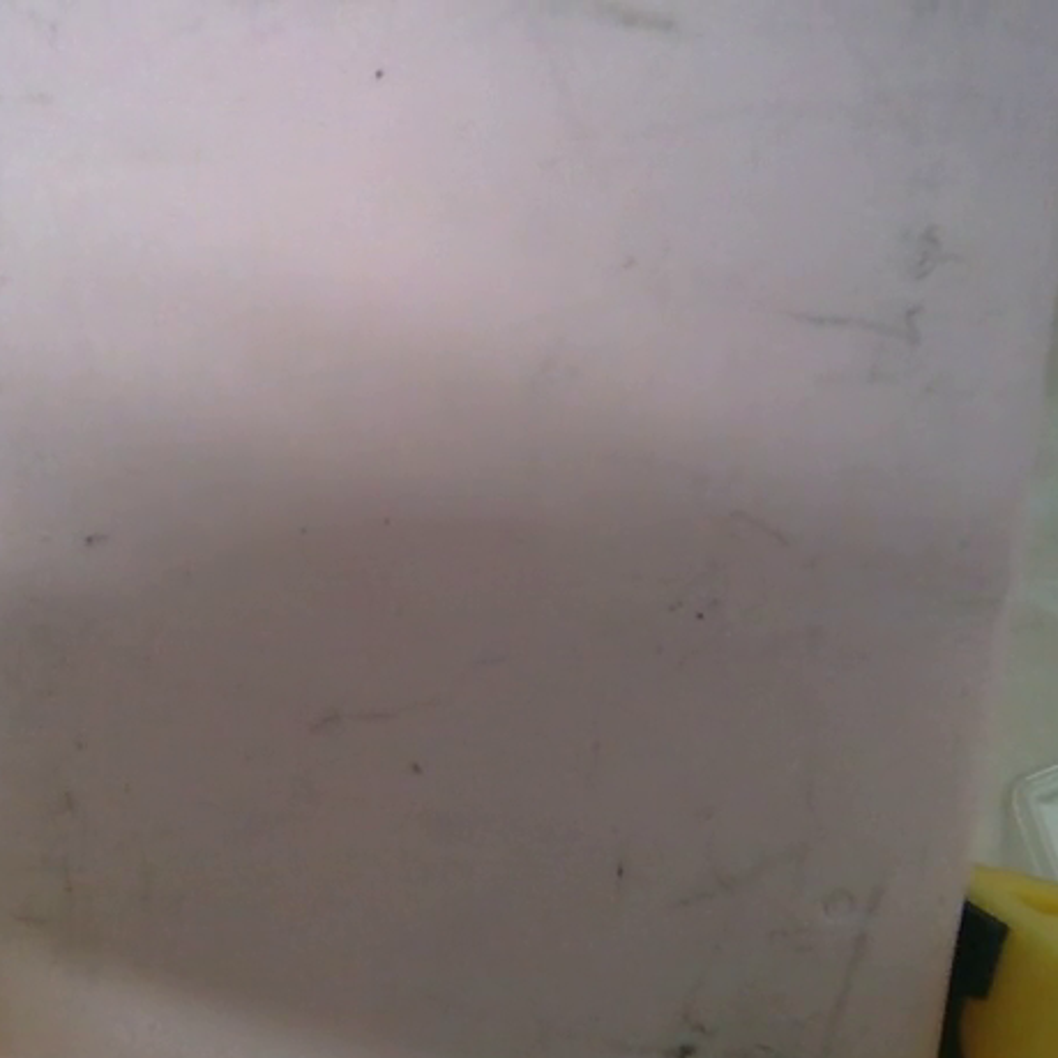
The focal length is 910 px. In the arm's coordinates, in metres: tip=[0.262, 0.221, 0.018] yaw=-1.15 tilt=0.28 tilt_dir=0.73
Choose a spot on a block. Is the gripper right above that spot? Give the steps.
Block: at (462, 556)
Where the gripper would land: (442, 905)
Offset right in the picture ≈ 0.003 m
Offset up in the picture ≈ 0.040 m
Picture right, in the arm's axes = (cos(yaw), sin(yaw)) = (cos(-1.15), sin(-1.15)) = (0.408, -0.913)
Picture up, in the arm's axes = (-sin(yaw), cos(yaw)) = (0.913, 0.408)
Move = offset right * picture right + offset up * picture up = 0.003 * (0.408, -0.913) + 0.040 * (0.913, 0.408) = (0.038, 0.014) m
New position = tip + move = (0.262, 0.221) + (0.038, 0.014) = (0.300, 0.235) m
Distance to move = sqrt(0.038^2 + 0.014^2) = 0.040 m
Lined up (within 0.02 m)? 0.040 >= 0.02, so no
